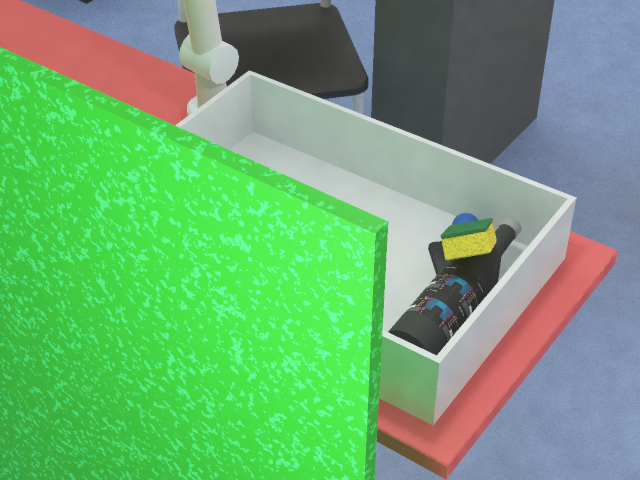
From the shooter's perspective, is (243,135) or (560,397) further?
(560,397)

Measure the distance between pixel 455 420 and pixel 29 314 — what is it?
569 mm

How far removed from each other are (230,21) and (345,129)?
49.52 inches

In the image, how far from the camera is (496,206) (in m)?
1.787

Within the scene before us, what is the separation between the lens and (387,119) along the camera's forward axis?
10.016ft

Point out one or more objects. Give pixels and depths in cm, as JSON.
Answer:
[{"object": "bottle", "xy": [454, 295], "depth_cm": 159.7}]

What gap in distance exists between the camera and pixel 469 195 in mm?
1808

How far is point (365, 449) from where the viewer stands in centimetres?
117.5

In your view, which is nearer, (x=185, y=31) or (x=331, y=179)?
(x=331, y=179)

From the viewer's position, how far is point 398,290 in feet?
5.642

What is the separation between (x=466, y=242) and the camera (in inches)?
62.31

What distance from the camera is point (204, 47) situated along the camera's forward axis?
1.918 metres

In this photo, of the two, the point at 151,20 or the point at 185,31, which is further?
the point at 151,20

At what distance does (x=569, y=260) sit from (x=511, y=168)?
5.181ft

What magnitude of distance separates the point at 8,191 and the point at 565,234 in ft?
2.712

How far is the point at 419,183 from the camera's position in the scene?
1856 millimetres

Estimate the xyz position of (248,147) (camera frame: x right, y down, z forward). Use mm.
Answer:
(-122, -158, 1987)

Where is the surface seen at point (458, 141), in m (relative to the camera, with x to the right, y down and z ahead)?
(0.367, -0.261, 3.073)
